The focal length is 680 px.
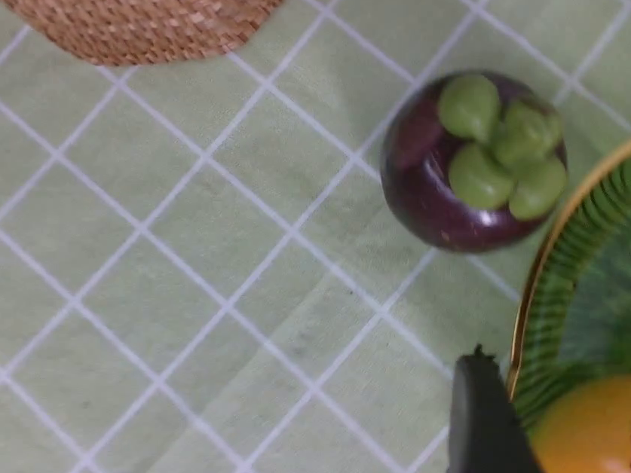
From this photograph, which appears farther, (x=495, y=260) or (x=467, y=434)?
(x=495, y=260)

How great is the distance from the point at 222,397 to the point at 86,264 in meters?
0.080

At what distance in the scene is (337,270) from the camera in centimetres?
28.5

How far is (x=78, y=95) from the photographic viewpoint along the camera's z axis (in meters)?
0.299

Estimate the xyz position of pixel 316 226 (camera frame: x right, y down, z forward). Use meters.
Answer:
(0.000, -0.004, 0.288)

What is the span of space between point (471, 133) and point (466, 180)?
0.051 feet

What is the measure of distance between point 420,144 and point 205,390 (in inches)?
5.24

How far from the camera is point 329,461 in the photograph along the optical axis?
27.5cm

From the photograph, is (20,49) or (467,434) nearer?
(467,434)

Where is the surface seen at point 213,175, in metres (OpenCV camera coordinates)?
(-0.044, -0.026, 0.292)

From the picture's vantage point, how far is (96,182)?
29.3 cm

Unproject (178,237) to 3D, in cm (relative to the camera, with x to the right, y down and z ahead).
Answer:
(-5.8, 0.0, 28.9)

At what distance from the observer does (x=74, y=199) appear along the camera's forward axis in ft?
0.960

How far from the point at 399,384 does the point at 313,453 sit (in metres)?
0.045

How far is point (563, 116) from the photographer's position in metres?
0.288

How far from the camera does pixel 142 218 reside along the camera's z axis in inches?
11.43

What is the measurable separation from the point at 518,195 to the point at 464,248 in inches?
1.06

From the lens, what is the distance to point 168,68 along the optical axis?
29.9 cm

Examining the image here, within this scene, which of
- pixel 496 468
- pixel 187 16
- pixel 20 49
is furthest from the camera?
pixel 20 49

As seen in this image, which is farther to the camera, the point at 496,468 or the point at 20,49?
the point at 20,49

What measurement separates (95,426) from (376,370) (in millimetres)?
117

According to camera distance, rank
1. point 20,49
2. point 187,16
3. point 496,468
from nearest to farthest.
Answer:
point 496,468 → point 187,16 → point 20,49

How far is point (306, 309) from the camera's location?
28.4cm
